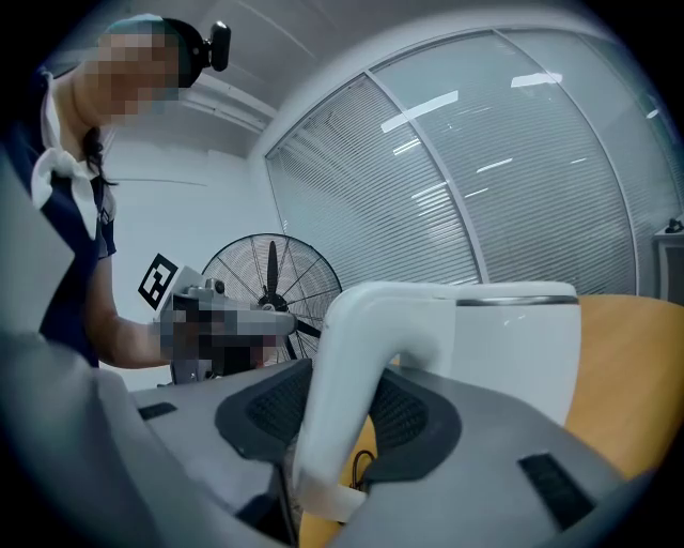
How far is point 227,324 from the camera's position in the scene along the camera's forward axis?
0.15 metres

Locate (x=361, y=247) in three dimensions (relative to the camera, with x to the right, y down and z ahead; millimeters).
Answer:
(103, -152, 866)

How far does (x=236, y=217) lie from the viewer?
107.1 cm

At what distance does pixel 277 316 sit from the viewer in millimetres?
167

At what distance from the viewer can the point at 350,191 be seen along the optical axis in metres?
0.84

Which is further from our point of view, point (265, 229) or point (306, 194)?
point (265, 229)

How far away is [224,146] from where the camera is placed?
1.06m

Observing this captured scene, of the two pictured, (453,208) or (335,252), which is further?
(335,252)

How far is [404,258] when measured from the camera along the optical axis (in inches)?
30.25

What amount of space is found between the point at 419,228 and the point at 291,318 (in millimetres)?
737

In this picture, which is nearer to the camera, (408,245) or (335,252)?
(408,245)

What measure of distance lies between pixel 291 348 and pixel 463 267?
0.98m

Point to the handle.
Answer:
(347, 352)

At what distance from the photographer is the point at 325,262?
0.84 meters

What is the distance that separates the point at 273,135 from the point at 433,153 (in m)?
1.25

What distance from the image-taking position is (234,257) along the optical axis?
2.200 feet

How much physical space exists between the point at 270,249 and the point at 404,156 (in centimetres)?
81.0

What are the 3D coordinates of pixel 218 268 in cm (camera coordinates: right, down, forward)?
(-57.5, -3.5, 63.9)
